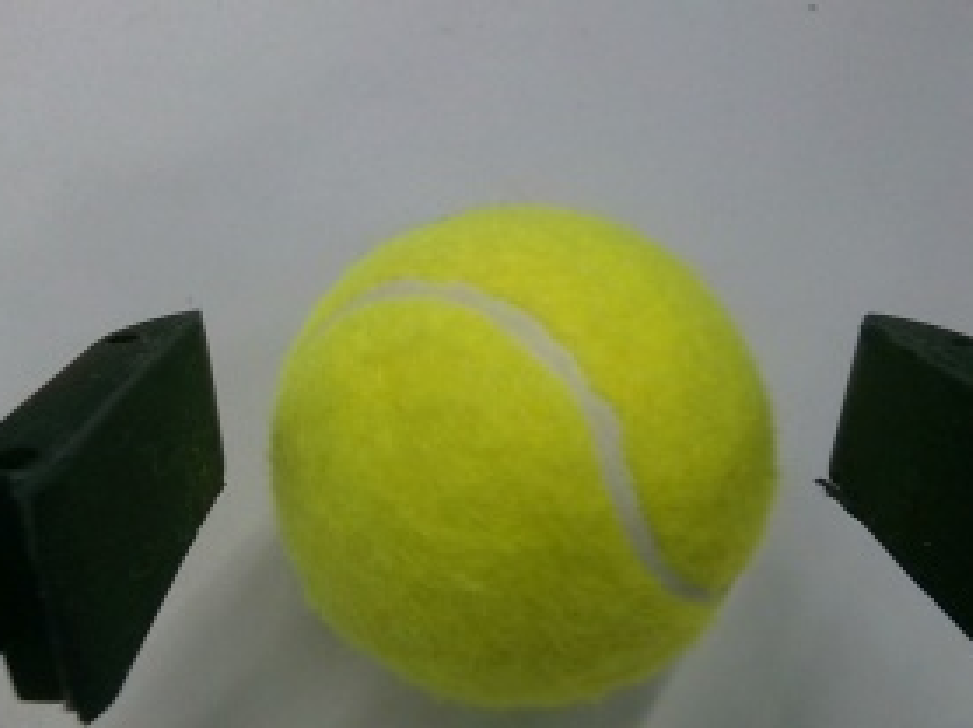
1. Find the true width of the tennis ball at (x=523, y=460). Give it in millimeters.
59 mm
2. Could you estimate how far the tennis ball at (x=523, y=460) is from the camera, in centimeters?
7.4 cm
